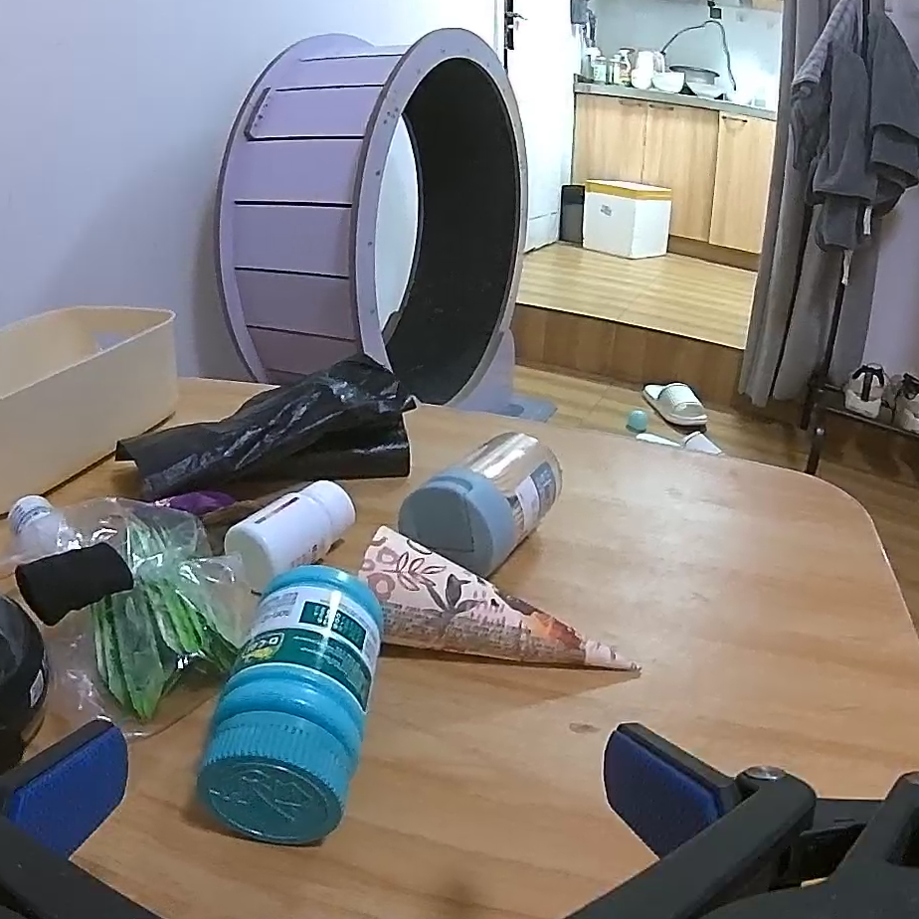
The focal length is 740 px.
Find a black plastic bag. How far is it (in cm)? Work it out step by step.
Pixel: (357, 395)
Endpoints: (124, 439), (403, 412)
Apparent span = √((403 − 124)² + (439 − 412)²) = 280 px
Actual span ≈ 14.8 cm
Distance = focal length × actual span ÷ apparent span = 740 × 14.8 ÷ 280 = 39.1 cm
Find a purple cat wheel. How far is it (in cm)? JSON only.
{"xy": [313, 130], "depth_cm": 102.4}
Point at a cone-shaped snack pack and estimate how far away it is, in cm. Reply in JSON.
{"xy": [435, 602], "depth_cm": 27.0}
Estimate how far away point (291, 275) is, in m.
1.112
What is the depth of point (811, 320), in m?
1.495
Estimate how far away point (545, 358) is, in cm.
207.3
